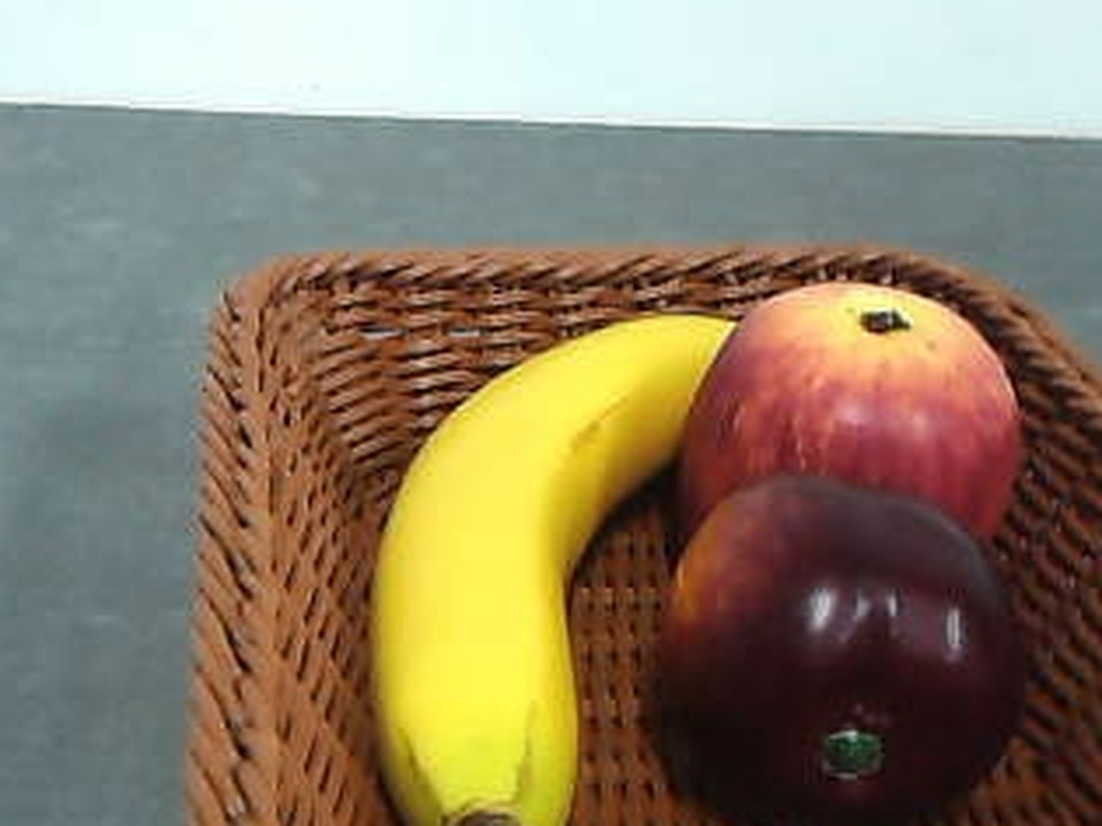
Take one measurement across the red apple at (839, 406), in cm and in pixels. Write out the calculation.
Physical size ~ 6.8 cm
Edges: (694, 399), (1023, 416)
Size in the image = sqrt((1023 - 694)**2 + (416 - 399)**2) = 329 px
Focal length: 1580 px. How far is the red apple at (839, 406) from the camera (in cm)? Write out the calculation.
Depth = focal length * physical size / size in the image = 1580 * 6.8 / 329 = 32.7 cm
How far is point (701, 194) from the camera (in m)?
0.642
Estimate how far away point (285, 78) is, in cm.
70.2
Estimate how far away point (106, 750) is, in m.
0.331
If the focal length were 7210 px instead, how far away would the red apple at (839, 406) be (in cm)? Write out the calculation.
Depth = focal length * physical size / size in the image = 7210 * 6.8 / 329 = 149.0 cm
